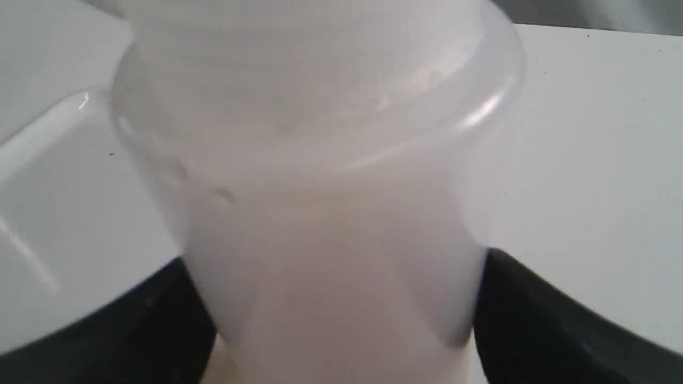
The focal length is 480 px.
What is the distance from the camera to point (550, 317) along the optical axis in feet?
0.271

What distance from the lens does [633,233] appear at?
0.232 meters

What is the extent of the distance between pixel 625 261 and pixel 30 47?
18.01 inches

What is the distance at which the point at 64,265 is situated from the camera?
0.233m

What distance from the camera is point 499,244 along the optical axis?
23.0 cm

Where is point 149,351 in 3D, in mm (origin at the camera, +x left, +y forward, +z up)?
(33, 82, -29)

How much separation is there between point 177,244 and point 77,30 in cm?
28.8

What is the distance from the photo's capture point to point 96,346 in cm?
7.1

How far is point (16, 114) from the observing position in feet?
1.074

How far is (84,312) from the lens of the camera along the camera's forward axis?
213 millimetres

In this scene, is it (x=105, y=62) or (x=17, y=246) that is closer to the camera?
(x=17, y=246)

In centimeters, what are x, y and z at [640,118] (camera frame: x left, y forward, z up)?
(-18.5, 29.8, 3.9)

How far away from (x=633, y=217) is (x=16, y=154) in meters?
0.347

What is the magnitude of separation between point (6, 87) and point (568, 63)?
1.357 ft

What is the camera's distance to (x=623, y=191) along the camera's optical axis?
0.253 m

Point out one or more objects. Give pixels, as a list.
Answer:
- bottle (331, 214)

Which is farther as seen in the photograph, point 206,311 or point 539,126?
point 539,126

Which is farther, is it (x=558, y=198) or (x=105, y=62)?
(x=105, y=62)
